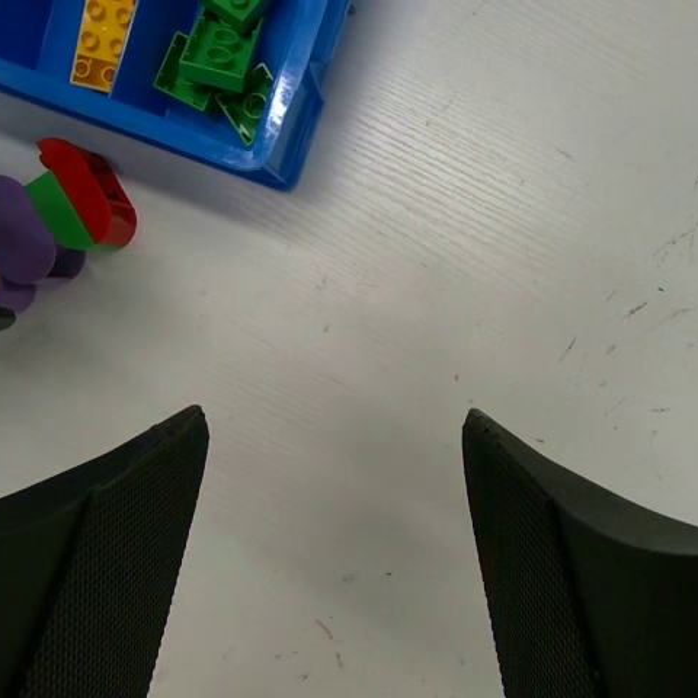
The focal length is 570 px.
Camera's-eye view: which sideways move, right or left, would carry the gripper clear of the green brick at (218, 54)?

right

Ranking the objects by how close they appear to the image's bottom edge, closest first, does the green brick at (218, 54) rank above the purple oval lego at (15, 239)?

no

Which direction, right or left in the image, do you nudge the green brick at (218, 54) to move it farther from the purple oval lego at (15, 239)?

right

